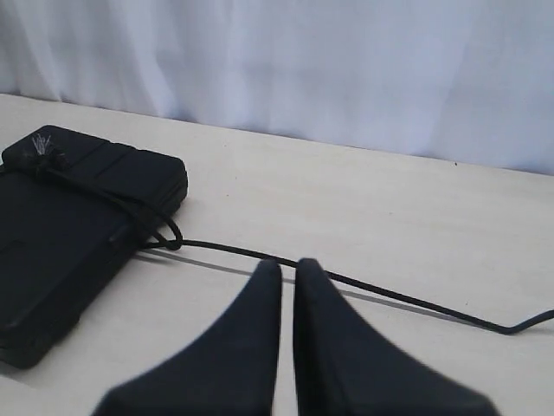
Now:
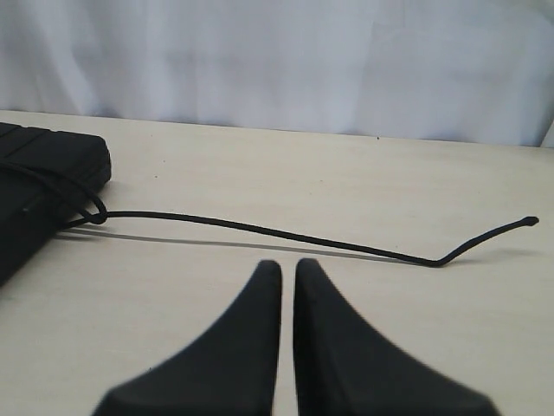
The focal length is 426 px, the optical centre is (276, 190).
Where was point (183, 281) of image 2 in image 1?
hidden
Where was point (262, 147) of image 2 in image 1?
[332, 166]
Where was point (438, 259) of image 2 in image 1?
[510, 326]
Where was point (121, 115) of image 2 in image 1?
[197, 119]
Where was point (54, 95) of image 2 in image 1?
[136, 96]
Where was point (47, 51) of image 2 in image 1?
[132, 55]
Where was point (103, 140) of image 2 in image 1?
[181, 162]
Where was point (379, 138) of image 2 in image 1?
[457, 164]
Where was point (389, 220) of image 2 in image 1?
[461, 270]
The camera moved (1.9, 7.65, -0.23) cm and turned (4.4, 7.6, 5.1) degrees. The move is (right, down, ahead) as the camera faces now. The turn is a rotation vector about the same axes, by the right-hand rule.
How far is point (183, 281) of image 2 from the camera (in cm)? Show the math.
Same point in image 1: hidden, so can't triangulate
Depth ≈ 39.9 cm
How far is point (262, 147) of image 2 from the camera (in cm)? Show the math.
Same point in image 1: (332, 166)
Lens distortion: small
Without the rotation = (332, 166) rotated by (-4.4, -7.6, -5.1) degrees = (274, 196)
Disparity in y = 196 - 147 = 49 px
Pixels from centre = 196 - 190 = 6 px
Depth = (focal length × move down - pixels from centre × move ahead) / disparity = (426 × 7.65 - 6 × (-0.23)) / 49 = (3258.9 - (-1.38)) / 49 = 3260.28 / 49 = 66.5 cm
